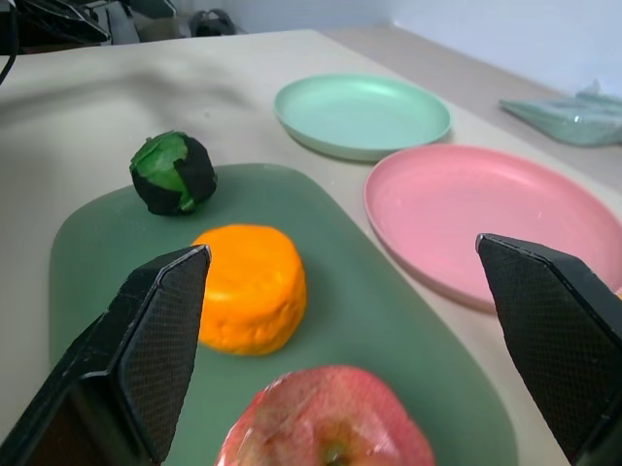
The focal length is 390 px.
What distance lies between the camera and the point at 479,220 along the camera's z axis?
312mm

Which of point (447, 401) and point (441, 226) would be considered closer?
point (447, 401)

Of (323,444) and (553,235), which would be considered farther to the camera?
(553,235)

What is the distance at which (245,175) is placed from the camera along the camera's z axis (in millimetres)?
353

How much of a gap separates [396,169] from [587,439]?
1.015ft

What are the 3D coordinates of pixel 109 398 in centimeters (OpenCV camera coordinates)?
(-2.9, 2.5, 5.7)

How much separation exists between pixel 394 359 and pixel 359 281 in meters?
0.061

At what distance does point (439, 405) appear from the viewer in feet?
0.649

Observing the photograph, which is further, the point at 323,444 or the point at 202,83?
the point at 202,83

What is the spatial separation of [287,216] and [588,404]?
25.8 centimetres

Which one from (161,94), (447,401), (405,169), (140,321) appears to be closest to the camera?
(140,321)

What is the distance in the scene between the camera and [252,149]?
392 millimetres

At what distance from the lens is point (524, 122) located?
47.2 cm

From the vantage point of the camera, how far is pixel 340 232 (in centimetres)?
29.7

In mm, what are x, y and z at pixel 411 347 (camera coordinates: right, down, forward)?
(62, 67, 223)

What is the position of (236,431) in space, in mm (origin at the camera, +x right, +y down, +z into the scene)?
(-25, 72, 138)

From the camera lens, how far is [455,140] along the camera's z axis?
1.410 feet

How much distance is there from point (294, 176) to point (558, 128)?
1.040 feet

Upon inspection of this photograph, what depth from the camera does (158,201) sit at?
0.269 m

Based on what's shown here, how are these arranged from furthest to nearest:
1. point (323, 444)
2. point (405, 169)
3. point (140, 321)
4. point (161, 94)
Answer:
point (161, 94)
point (405, 169)
point (323, 444)
point (140, 321)

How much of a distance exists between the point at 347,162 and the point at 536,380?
12.54 inches

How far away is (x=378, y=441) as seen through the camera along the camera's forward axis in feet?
0.401

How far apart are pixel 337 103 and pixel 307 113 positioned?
0.051 meters
